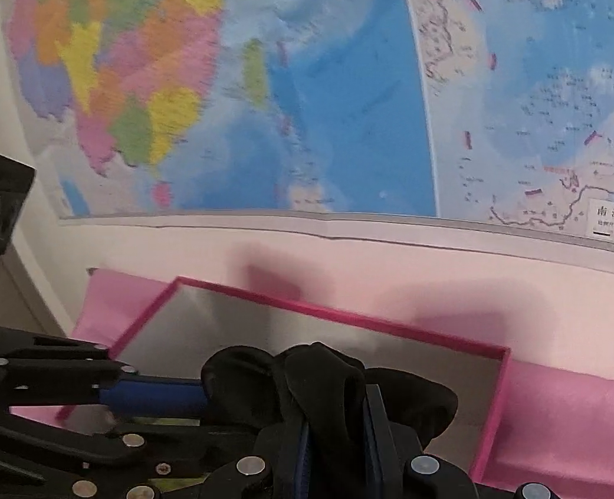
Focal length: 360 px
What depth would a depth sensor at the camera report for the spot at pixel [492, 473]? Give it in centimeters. 18.6cm.
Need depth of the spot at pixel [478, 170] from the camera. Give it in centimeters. 17.4cm.
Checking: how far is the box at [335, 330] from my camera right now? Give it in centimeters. 23.4cm.
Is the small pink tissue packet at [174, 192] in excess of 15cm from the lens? No small pink tissue packet in view.
